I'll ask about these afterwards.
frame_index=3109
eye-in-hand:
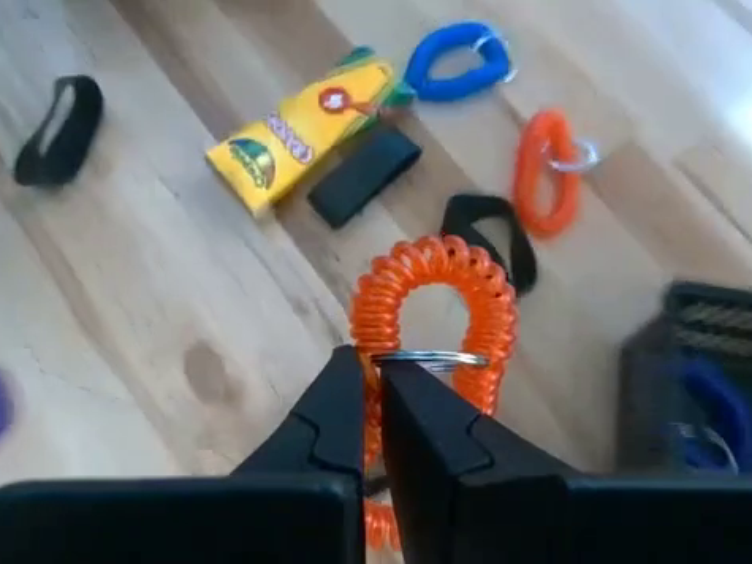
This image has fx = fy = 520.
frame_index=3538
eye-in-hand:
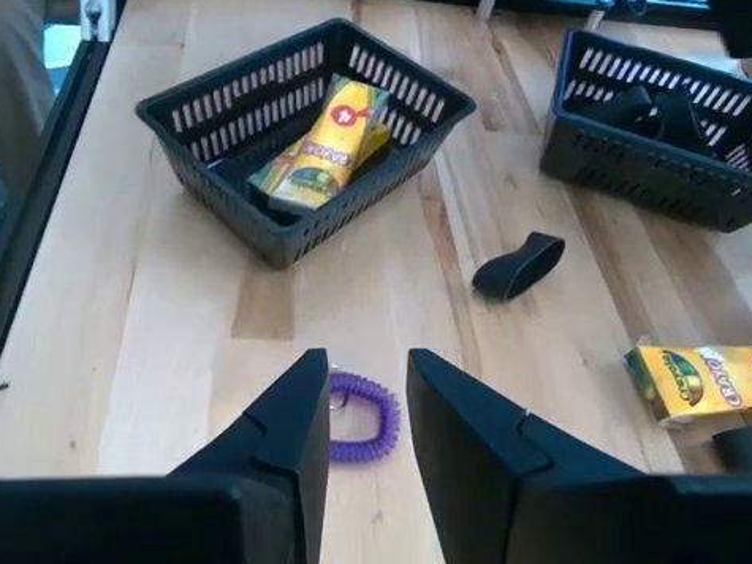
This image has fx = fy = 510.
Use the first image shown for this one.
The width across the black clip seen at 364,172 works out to 2.2cm.
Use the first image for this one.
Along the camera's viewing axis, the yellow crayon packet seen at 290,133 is 23.1cm out.
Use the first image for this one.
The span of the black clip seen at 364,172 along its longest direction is 5.5cm.
